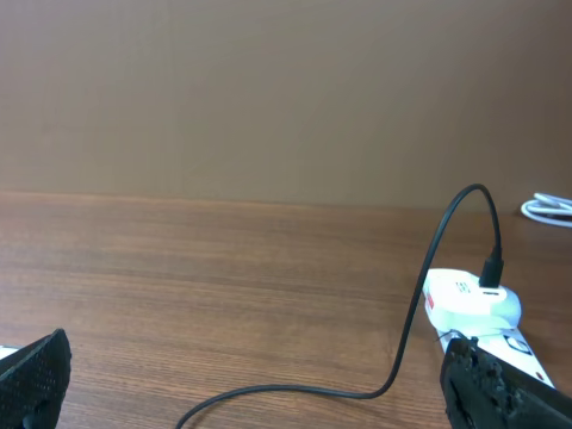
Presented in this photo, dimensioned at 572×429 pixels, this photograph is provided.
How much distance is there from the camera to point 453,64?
1.782 ft

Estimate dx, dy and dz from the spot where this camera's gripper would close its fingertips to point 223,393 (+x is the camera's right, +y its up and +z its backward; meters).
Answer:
(-0.043, -0.108, -0.210)

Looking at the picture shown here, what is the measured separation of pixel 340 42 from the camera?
53.9 centimetres

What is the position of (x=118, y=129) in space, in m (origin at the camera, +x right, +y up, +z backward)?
(-0.275, 0.140, -0.613)

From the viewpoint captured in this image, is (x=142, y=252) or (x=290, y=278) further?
(x=142, y=252)

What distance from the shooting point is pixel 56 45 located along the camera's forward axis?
56.3cm

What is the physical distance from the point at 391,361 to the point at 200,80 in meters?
0.458

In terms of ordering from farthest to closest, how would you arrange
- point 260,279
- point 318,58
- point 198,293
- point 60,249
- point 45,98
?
point 45,98 > point 318,58 > point 60,249 > point 260,279 > point 198,293

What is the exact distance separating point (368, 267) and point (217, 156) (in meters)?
0.301

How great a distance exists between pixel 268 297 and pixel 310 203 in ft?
0.848

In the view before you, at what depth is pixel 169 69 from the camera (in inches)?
22.38

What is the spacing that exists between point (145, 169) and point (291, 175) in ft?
0.810

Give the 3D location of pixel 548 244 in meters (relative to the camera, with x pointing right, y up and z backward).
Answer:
(0.350, -0.041, -0.541)

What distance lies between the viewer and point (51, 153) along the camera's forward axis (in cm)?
64.1

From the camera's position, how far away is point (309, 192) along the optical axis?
63.8 cm

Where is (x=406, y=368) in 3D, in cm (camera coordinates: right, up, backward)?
(10.2, -13.1, -33.7)

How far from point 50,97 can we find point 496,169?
0.709 metres

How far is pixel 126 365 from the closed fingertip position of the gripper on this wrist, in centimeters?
28.1

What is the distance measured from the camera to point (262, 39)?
1.784 feet

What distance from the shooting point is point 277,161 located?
61.9cm

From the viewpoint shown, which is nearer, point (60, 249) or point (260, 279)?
point (260, 279)

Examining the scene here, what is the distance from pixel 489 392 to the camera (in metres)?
0.080

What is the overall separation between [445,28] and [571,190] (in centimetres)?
31.3

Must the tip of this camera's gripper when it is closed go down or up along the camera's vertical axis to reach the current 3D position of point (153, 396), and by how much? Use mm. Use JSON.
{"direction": "down", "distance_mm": 110}

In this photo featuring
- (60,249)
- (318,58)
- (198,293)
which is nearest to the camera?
(198,293)

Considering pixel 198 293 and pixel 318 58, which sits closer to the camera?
pixel 198 293

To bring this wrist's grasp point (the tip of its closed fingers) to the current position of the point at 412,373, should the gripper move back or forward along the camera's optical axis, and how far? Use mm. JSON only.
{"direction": "forward", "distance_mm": 237}
